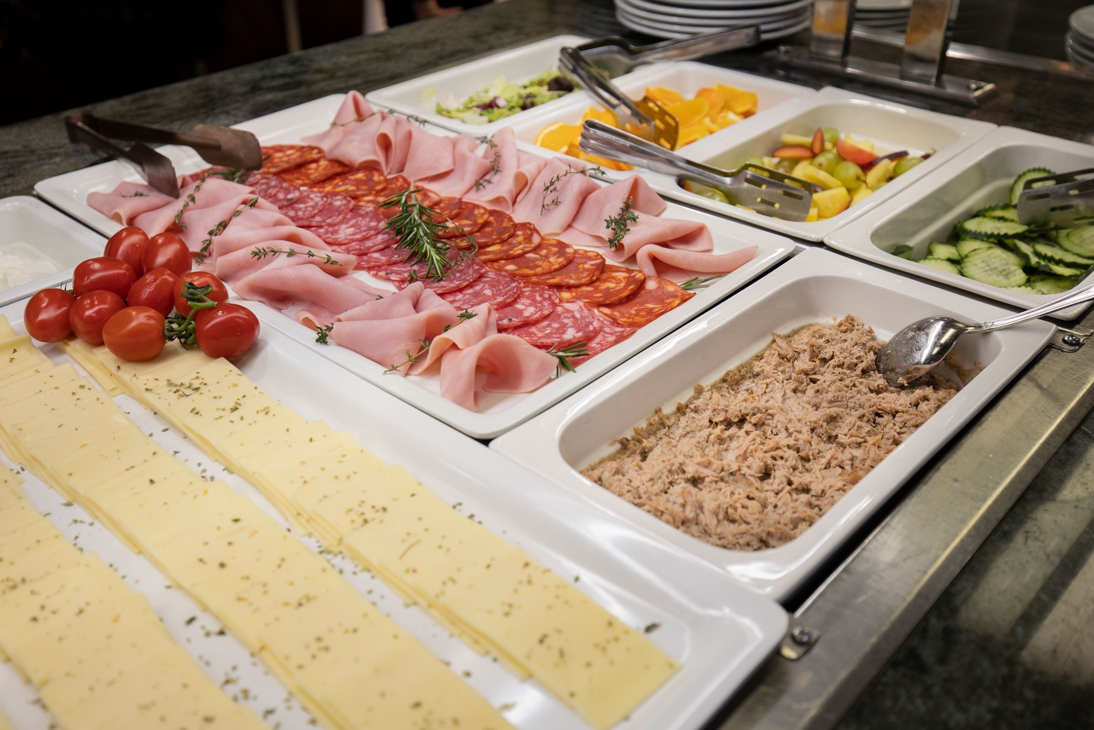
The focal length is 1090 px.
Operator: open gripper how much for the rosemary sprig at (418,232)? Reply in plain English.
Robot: Close to 3.6 centimetres.
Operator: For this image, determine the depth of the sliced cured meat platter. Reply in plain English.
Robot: Roughly 82.6 centimetres from the viewpoint.
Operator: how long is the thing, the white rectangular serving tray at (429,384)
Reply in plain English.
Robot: Roughly 46.7 centimetres at its longest.
